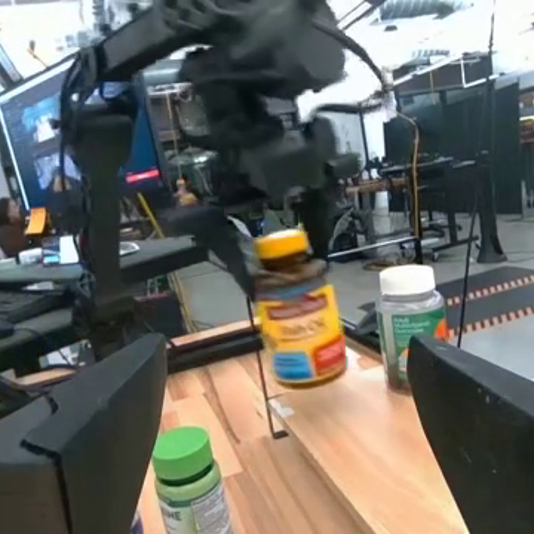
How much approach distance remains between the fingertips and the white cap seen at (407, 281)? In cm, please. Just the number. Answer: 32.0
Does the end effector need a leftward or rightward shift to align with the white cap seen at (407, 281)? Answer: right
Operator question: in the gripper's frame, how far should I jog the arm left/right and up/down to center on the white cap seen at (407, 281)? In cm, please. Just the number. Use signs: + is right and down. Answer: (13.6, 11.1)
